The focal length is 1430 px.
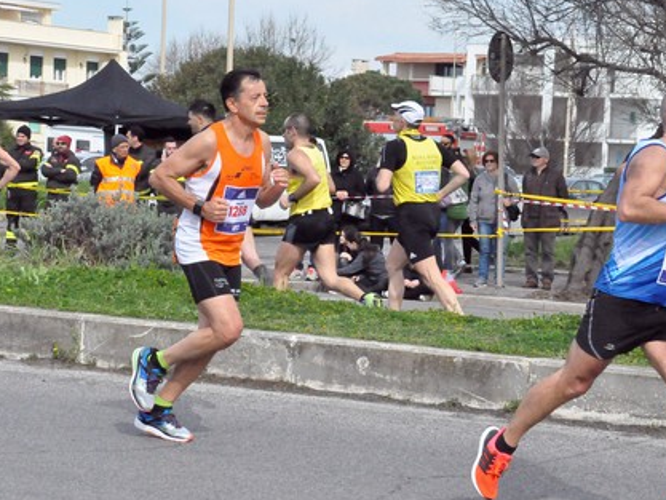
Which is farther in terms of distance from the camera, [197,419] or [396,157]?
[396,157]

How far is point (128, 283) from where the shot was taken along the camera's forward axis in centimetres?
1181

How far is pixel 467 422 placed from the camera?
8297mm

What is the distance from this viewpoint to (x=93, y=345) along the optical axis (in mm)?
9923

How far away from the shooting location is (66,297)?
11.0 m

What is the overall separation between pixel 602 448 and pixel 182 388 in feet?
7.54

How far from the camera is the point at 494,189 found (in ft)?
65.8

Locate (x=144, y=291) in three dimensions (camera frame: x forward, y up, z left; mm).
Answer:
(11489, -331, 1503)

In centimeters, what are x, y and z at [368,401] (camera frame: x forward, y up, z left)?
(891, -94, -22)

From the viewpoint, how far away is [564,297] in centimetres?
1820

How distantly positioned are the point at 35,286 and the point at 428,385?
13.1 feet

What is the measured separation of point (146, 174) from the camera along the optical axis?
18693mm

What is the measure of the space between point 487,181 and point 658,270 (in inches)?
554

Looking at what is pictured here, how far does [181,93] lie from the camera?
2035 inches

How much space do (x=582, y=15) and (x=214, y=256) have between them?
14.4 meters

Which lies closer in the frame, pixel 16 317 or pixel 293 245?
pixel 16 317

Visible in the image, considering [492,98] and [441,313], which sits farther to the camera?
[492,98]

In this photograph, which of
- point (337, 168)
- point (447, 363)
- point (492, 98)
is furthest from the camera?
point (492, 98)

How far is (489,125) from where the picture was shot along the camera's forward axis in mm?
63017

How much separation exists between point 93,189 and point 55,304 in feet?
21.7

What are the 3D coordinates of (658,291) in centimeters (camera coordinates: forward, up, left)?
(612, -18, -140)

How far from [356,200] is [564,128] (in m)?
41.2

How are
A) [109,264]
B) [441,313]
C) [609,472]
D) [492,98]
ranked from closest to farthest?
[609,472], [441,313], [109,264], [492,98]
